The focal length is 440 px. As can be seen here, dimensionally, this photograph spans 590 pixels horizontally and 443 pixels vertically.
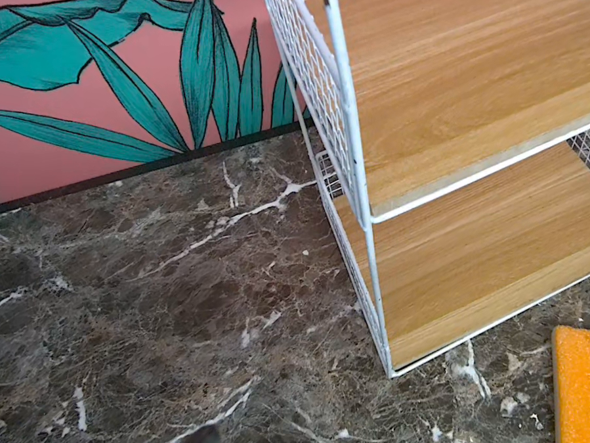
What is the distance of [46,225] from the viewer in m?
0.600

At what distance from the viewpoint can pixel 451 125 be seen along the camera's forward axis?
8.60 inches

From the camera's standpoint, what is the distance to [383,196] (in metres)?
0.210

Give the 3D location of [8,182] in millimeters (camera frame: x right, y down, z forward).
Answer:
(-331, -47, 637)

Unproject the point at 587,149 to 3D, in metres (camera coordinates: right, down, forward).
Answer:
(0.355, -0.082, 0.470)

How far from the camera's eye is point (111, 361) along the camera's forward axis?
48.8 centimetres

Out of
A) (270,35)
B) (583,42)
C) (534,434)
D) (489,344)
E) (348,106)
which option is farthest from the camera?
(270,35)

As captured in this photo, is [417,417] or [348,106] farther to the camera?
[417,417]

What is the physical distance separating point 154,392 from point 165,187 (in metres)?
0.228

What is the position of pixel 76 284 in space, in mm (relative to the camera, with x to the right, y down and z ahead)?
(-219, 59, 546)

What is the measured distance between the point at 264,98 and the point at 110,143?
7.56 inches

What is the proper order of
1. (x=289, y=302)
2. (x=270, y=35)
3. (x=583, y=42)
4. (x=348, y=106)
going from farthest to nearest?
(x=270, y=35) → (x=289, y=302) → (x=583, y=42) → (x=348, y=106)

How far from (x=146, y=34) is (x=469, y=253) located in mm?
404

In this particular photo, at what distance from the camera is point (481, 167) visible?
0.207 metres

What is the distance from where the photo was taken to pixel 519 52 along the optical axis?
9.14 inches

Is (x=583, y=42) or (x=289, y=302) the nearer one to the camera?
(x=583, y=42)

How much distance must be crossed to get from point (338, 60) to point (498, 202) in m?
0.374

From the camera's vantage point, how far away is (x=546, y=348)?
1.234 ft

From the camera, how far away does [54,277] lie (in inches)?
21.93

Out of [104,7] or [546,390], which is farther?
[104,7]

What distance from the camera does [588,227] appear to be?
0.407 m

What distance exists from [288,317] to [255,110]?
0.272m

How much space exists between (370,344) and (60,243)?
0.371 meters
